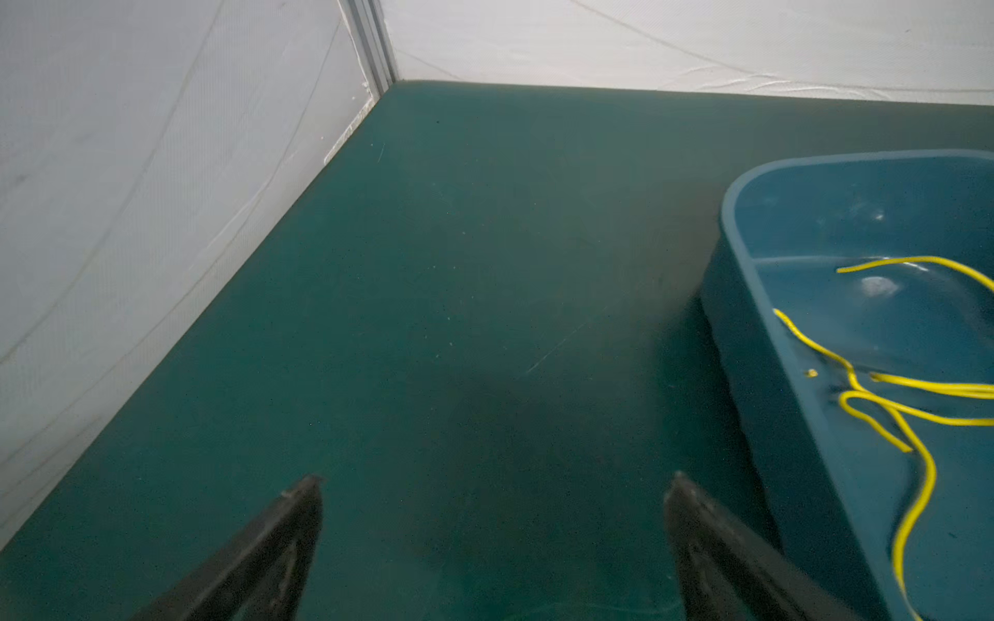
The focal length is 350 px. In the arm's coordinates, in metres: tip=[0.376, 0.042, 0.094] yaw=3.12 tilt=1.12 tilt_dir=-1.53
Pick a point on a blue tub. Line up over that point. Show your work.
Blue tub: pixel (816, 214)
Where the gripper would land: (508, 534)
Gap right in the picture ≈ 0.184 m
Gap up in the picture ≈ 0.138 m
Picture right, in the arm's axes = (cos(yaw), sin(yaw)) = (cos(3.12), sin(3.12)) = (-1.000, 0.022)
Picture up, in the arm's axes = (-sin(yaw), cos(yaw)) = (-0.022, -1.000)
Move = gap right × picture right + gap up × picture up = 0.184 × (-1.000, 0.022) + 0.138 × (-0.022, -1.000) = (-0.187, -0.134) m
Goal = tip + move = (0.376, 0.042) + (-0.187, -0.134) = (0.189, -0.092) m
Length of the move = √((-0.187)² + (-0.134)²) = 0.230 m
Already lined up (within 0.02 m)? 0.230 ≥ 0.02, so no
